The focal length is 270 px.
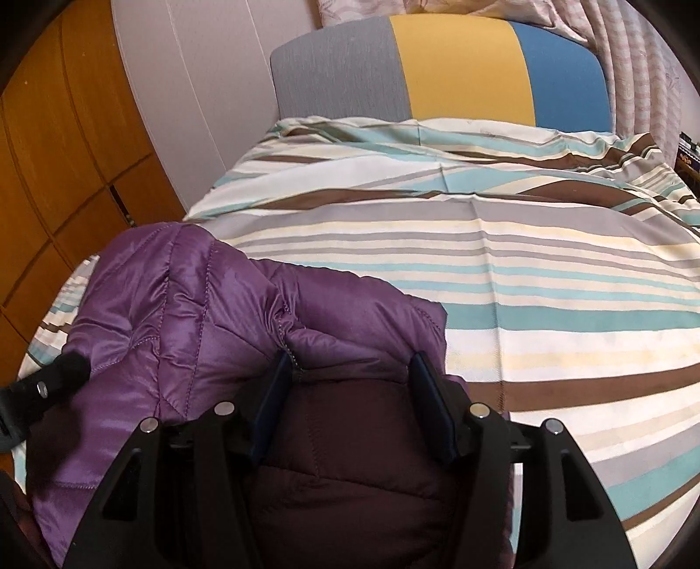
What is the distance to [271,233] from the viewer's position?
0.816ft

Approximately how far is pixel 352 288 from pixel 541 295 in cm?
12.7

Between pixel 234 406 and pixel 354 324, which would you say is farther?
pixel 354 324

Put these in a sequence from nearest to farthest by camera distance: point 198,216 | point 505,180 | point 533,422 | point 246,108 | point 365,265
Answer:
point 533,422, point 365,265, point 505,180, point 198,216, point 246,108

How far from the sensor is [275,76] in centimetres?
59.0

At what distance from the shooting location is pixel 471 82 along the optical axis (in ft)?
1.652

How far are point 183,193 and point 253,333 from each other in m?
1.619

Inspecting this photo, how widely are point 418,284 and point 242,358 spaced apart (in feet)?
0.370

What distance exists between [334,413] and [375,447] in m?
0.023

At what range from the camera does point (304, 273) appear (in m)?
0.127

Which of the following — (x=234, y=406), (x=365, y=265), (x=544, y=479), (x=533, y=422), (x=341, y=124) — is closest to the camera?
(x=544, y=479)

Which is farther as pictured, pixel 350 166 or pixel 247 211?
pixel 350 166

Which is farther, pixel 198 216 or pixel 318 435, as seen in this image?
pixel 198 216

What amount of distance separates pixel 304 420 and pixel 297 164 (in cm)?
47.5

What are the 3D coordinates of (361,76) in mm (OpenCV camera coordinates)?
(34, -590, 558)

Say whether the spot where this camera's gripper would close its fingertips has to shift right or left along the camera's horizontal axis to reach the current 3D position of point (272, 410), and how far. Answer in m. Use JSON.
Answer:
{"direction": "left", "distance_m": 0.027}

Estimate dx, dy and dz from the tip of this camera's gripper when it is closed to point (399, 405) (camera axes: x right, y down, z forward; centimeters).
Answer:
(2.0, 1.0, -2.4)

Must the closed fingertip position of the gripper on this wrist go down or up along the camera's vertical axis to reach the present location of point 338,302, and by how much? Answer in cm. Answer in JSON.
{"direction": "up", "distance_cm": 3.3}

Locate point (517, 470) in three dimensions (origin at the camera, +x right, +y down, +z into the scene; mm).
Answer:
(79, 82, 87)

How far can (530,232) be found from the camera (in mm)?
183

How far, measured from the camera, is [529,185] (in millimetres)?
240

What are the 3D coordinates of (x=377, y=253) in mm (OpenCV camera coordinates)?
(21, -29, 194)

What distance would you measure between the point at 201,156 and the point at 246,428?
1471mm

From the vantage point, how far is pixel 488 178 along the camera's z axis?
274 millimetres

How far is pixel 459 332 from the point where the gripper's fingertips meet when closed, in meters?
0.065

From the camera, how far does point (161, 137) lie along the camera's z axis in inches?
39.96

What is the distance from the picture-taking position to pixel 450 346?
0.459 feet
